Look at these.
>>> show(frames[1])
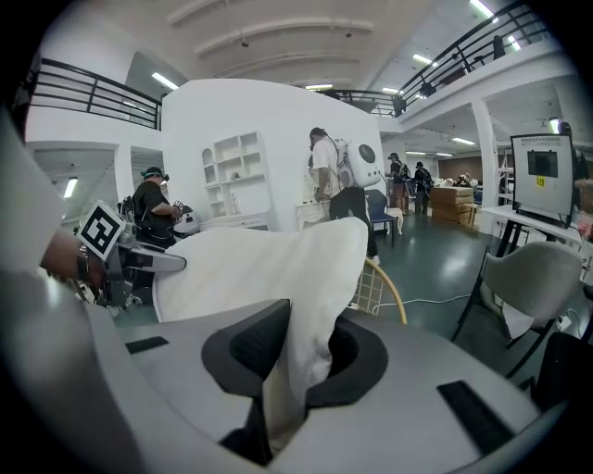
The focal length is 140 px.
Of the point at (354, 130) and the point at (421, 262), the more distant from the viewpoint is the point at (354, 130).
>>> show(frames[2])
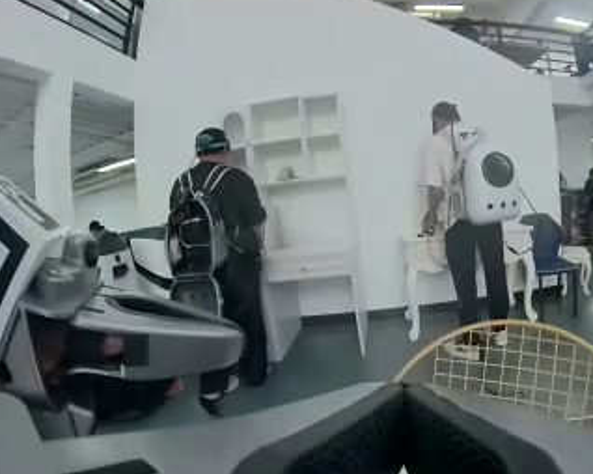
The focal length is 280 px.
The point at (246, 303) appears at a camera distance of 6 ft.
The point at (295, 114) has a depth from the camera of 8 ft.
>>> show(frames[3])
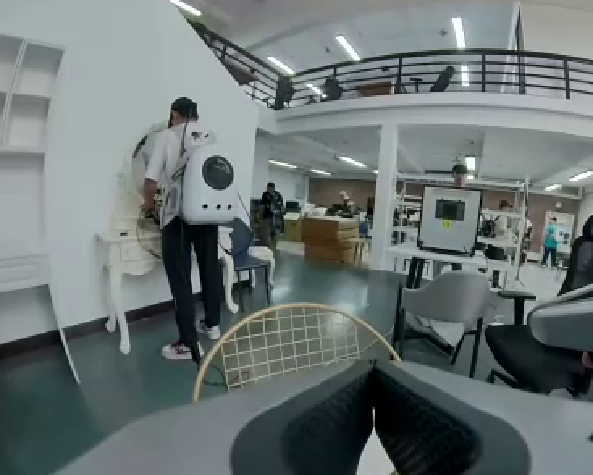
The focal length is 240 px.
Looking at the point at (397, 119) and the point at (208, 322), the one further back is the point at (397, 119).
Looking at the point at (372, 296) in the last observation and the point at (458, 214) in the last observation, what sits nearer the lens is the point at (458, 214) in the last observation.
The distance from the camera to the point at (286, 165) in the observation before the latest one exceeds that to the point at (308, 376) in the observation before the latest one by 2 ft.
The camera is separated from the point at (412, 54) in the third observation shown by 10 ft.
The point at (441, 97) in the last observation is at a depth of 8 ft.
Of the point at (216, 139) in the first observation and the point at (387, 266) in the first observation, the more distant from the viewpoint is the point at (216, 139) in the first observation.
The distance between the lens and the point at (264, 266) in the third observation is 8 ft.
